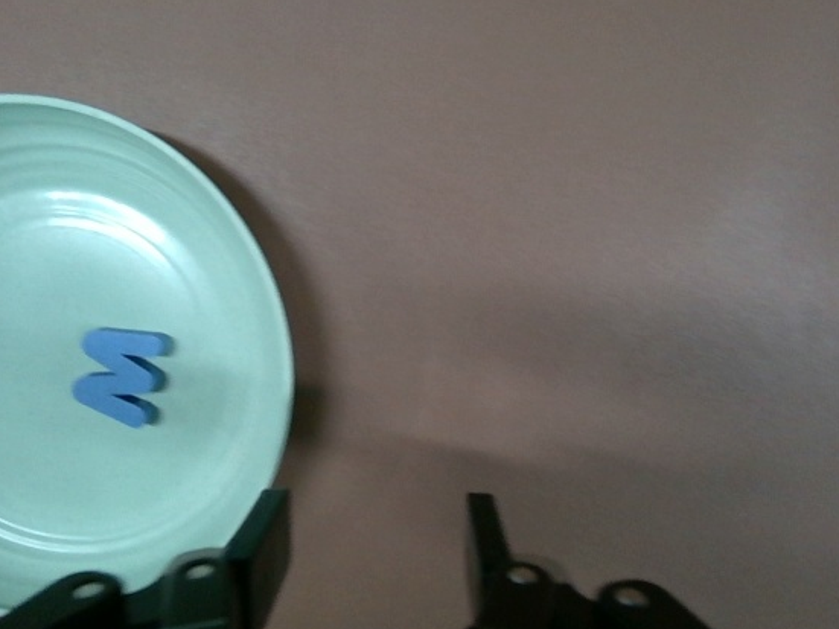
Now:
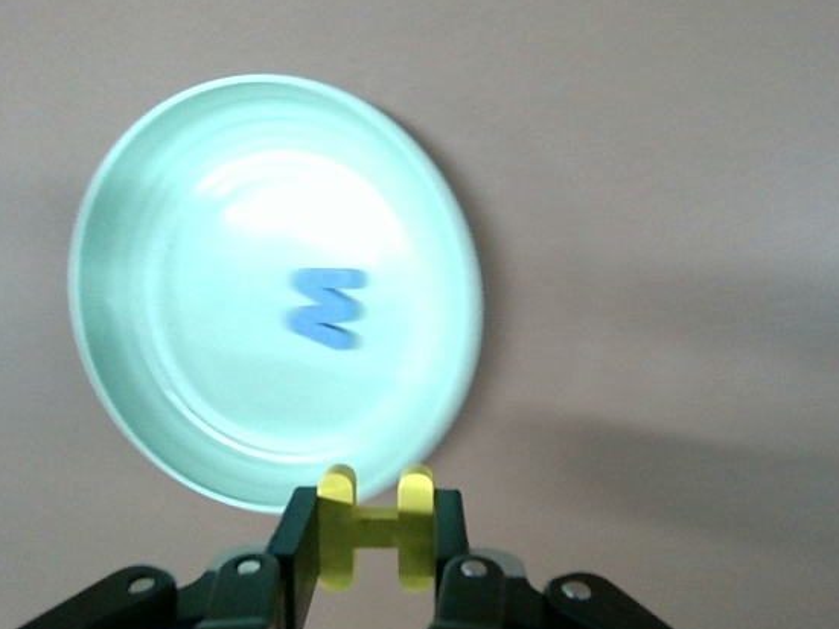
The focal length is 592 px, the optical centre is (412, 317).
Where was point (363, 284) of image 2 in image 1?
[165, 349]
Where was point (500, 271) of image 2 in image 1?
[325, 339]
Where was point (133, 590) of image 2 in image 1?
on the gripper
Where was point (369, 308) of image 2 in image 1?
[173, 377]
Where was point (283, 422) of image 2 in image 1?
[69, 507]
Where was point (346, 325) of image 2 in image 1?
[146, 396]
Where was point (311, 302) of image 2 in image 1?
[103, 368]
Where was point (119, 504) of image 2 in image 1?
out of view
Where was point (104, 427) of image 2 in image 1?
out of view
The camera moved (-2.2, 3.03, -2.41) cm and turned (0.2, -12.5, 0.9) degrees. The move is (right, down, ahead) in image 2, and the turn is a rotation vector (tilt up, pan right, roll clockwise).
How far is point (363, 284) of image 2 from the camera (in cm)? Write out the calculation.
Match in image 1: (165, 349)
Lens distortion: small
Without the rotation = (165, 349) rotated by (-0.2, 12.5, -0.9) degrees = (307, 352)
Disparity in y = 352 - 284 = 68 px
Pixels from centre = 352 - 317 = 35 px
Depth = (focal length * move down - pixels from centre * move ahead) / disparity = (592 * 3.03 - 35 * (-2.41)) / 68 = (1793.76 - (-84.35)) / 68 = 1878.11 / 68 = 27.6 cm
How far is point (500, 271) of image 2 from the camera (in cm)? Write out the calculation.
Match in image 1: (325, 339)
Lens distortion: small
Without the rotation = (325, 339) rotated by (-0.2, 12.5, -0.9) degrees = (455, 341)
Disparity in y = 341 - 271 = 70 px
Pixels from centre = 341 - 317 = 24 px
Depth = (focal length * move down - pixels from centre * move ahead) / disparity = (592 * 3.03 - 24 * (-2.41)) / 70 = (1793.76 - (-57.84)) / 70 = 1851.6 / 70 = 26.5 cm
